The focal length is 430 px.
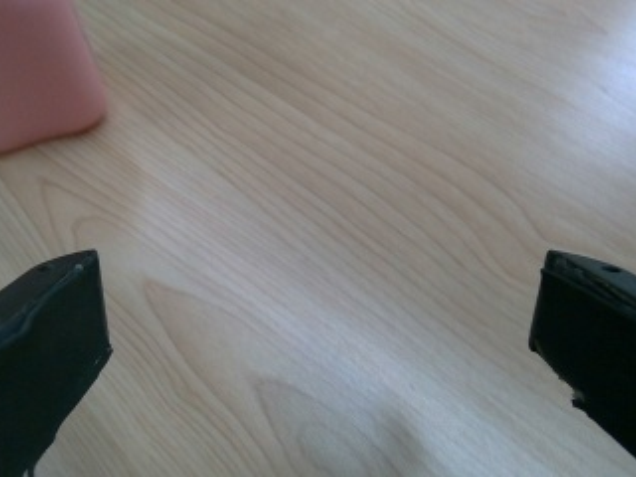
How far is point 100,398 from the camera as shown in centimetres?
13.7

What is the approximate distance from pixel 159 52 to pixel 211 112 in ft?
0.189

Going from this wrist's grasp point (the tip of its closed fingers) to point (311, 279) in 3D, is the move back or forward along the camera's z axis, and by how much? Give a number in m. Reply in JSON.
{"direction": "forward", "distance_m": 0.054}

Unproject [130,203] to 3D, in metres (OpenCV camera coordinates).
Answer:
(-0.080, -0.015, 0.178)

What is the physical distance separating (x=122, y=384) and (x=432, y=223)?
0.134 m

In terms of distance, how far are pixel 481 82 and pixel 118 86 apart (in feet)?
0.625

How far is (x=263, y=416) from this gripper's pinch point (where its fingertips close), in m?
0.060

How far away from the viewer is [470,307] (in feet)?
0.546

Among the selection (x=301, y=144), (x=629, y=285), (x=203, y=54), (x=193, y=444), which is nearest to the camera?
(x=629, y=285)

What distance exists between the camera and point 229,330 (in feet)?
0.503

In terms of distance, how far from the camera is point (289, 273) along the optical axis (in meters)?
0.167

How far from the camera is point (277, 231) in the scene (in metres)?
0.177

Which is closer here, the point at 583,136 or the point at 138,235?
the point at 138,235

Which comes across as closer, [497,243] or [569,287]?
[569,287]

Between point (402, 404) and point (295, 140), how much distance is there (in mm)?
123

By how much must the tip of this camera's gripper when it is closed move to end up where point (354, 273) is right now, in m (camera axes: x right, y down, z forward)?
(0.015, 0.007, 0.057)

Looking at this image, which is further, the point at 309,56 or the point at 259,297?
the point at 309,56

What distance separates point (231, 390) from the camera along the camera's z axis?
143mm

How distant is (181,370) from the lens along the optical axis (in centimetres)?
14.5

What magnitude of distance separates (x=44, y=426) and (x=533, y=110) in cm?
24.1

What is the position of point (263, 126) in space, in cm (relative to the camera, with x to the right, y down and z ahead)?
(-2.7, -5.4, 20.7)

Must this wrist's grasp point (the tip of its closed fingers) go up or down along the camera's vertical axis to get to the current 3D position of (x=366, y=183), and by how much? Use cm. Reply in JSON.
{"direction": "up", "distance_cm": 3.1}

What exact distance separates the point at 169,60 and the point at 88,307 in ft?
0.630

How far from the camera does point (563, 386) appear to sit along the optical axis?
0.154m

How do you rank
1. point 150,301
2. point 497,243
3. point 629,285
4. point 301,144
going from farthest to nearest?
1. point 301,144
2. point 497,243
3. point 150,301
4. point 629,285

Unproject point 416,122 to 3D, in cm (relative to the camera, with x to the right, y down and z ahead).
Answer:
(4.7, -5.7, 21.6)

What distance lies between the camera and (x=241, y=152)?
19.7cm
